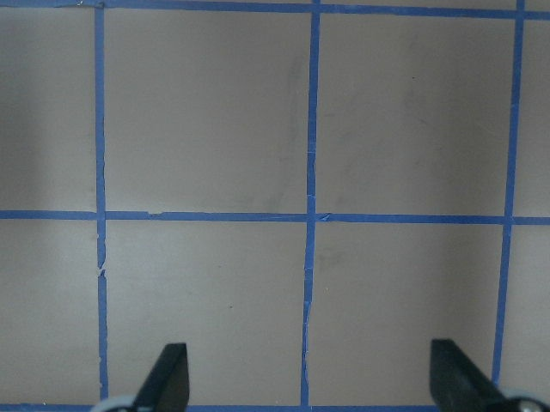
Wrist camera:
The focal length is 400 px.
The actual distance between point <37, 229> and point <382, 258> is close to 15.9 inches.
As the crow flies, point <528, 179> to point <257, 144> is 12.7 inches.
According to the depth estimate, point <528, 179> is 18.5 inches from the camera.
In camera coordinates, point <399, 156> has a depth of 18.3 inches.
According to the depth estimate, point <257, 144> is 18.1 inches from the camera.
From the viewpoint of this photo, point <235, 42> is 17.7 inches away.
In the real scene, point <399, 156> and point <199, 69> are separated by 9.8 inches, point to point.
